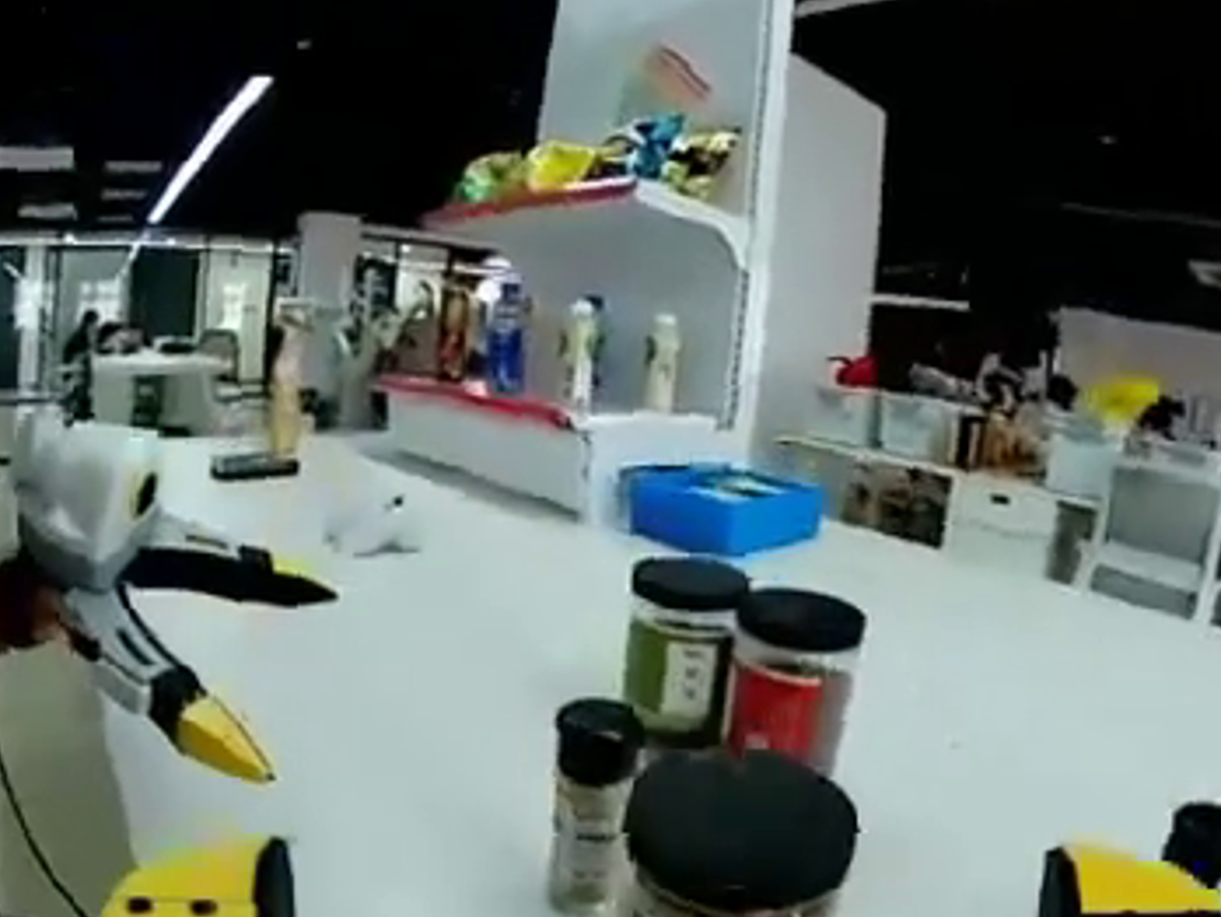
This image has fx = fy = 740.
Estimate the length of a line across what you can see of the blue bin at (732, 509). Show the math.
Actual span ≈ 33.2 cm
Edges: (621, 497), (822, 525)
Span in the image = sqrt((822 - 621)^2 + (525 - 497)^2) = 203 px
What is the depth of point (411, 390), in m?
1.46
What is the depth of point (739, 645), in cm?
46.2
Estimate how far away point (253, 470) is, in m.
1.19
